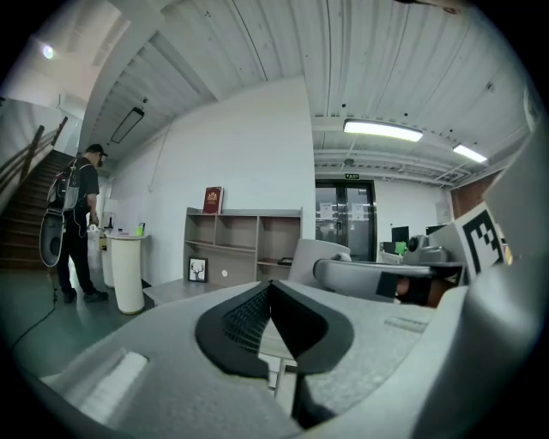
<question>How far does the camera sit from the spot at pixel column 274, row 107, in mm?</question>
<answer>1010 millimetres</answer>
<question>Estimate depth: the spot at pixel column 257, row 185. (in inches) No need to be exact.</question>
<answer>37 inches</answer>
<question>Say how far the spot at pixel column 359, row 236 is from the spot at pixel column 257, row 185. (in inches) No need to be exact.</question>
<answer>129 inches</answer>
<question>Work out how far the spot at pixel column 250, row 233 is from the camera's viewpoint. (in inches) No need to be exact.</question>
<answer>35 inches</answer>
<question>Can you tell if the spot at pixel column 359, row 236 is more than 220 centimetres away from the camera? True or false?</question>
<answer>True</answer>
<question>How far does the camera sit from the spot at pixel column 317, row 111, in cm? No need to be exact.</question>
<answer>153 centimetres</answer>
